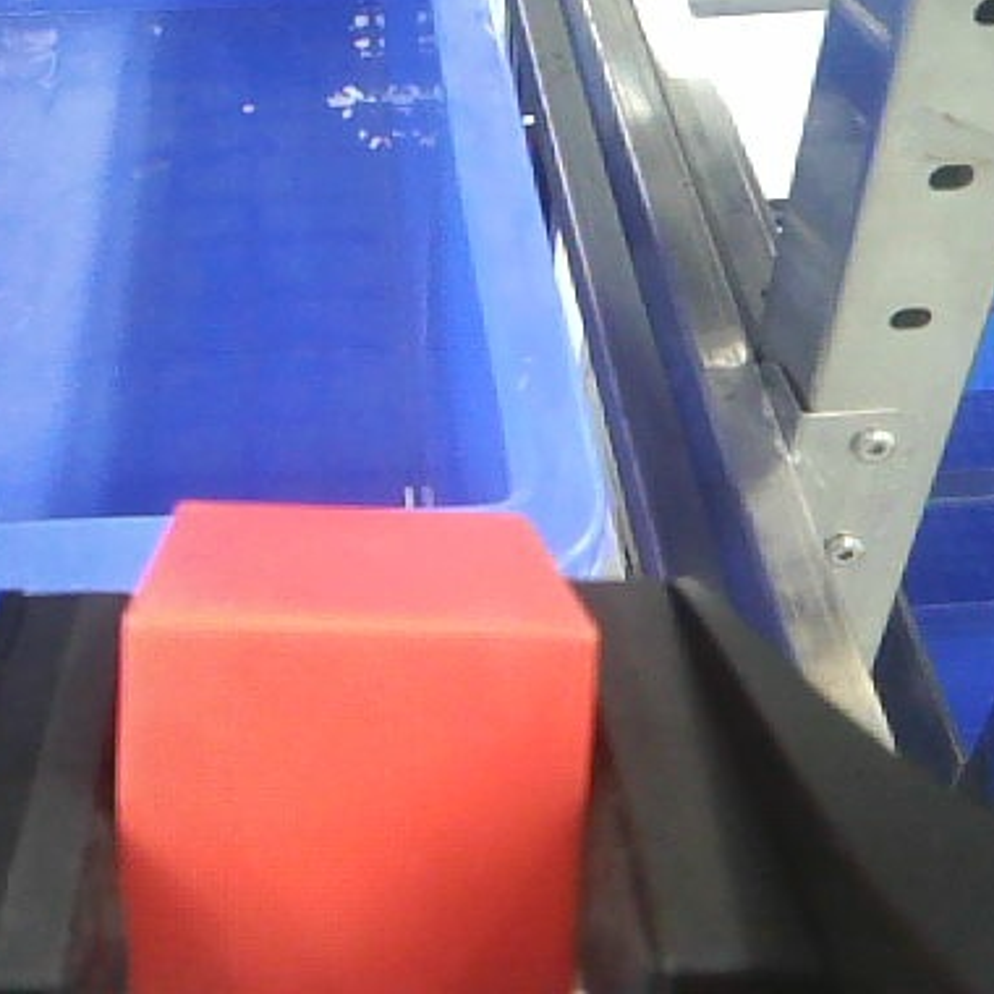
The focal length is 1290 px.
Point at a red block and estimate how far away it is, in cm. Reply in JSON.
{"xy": [357, 712], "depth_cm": 8.7}
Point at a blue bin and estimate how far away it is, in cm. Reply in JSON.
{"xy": [19, 168], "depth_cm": 57.8}
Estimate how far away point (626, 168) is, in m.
0.56
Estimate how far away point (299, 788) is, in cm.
8.8
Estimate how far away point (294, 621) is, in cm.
8.6
